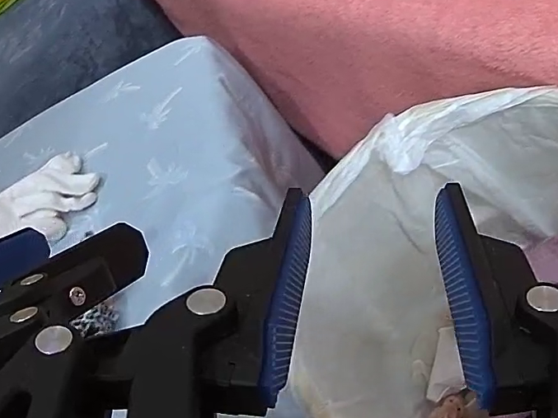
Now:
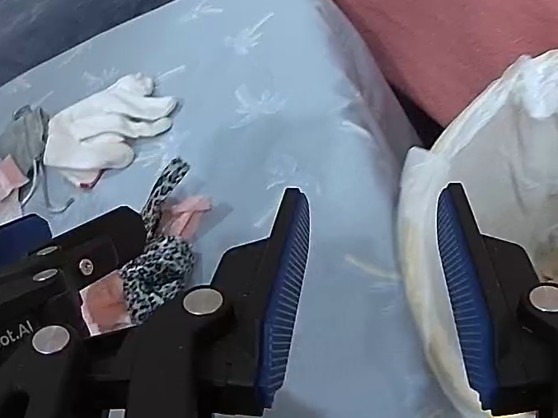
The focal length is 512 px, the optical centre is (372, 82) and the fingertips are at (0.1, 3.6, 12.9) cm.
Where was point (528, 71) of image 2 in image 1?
[390, 129]
